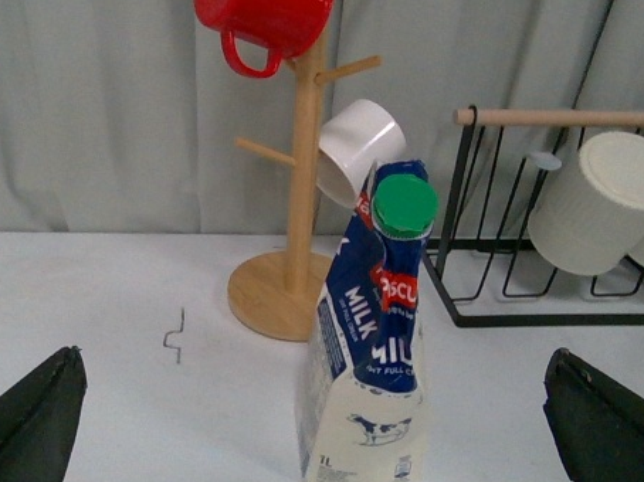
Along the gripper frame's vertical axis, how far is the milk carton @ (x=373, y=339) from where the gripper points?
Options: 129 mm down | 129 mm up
129 mm down
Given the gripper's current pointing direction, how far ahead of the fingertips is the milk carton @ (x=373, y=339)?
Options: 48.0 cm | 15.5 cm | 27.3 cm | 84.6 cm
15.5 cm
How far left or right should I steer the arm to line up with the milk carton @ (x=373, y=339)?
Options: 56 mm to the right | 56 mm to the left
56 mm to the right
